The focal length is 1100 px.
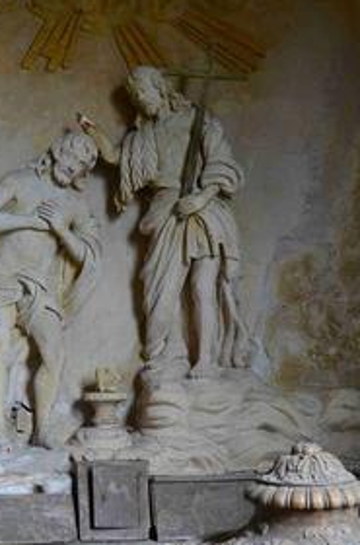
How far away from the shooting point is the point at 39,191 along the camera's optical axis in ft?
17.5

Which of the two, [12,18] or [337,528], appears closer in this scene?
[337,528]

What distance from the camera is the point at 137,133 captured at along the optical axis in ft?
17.9

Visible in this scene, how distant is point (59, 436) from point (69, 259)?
87 centimetres

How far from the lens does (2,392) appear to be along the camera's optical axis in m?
5.18

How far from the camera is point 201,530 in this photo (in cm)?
465

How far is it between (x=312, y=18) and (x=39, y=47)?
1.38 metres

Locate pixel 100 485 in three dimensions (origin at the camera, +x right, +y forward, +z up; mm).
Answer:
(-334, 4604, -893)

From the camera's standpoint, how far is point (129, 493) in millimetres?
4627

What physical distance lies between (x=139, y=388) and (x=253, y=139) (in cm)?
144

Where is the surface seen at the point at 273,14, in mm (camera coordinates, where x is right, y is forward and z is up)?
(476, 5710, 1320)

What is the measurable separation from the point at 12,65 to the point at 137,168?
882mm

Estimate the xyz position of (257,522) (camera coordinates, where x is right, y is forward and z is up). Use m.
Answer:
(0.19, 2.69, -0.61)

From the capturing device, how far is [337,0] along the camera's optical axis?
17.9 ft

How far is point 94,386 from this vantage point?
17.8ft

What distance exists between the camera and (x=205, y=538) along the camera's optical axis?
2.86 meters

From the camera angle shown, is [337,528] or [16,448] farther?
[16,448]

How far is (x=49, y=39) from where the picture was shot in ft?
18.5

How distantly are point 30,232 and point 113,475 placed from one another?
1.29m

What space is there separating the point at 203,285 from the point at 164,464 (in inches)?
36.3
